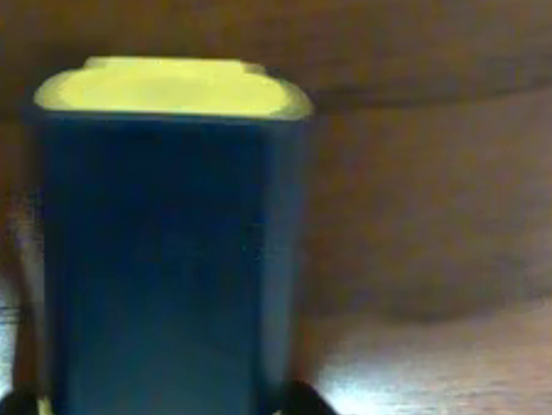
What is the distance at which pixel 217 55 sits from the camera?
7.8 cm

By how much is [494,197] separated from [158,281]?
38 mm

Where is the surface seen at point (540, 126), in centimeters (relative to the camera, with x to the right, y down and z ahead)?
(2.7, -0.9, 8.6)

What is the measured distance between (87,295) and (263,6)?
3.3 cm

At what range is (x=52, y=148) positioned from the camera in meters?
0.07

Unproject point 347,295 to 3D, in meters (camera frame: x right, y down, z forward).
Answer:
(0.008, 0.010, 0.093)

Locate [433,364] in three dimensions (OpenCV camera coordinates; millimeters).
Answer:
(18, 18, 99)

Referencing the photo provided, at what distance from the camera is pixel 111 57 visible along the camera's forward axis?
0.08 meters

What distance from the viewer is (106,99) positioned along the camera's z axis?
0.07m

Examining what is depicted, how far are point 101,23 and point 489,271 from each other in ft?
0.17

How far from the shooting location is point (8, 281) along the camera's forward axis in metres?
0.09

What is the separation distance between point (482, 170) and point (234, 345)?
3.2 centimetres

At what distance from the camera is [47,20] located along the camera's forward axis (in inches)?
2.95

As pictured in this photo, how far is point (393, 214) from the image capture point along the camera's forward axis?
8.9cm

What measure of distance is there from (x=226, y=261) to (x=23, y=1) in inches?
1.26

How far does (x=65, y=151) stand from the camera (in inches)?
2.75

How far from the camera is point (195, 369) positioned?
3.17 inches

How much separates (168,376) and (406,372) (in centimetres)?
3.1
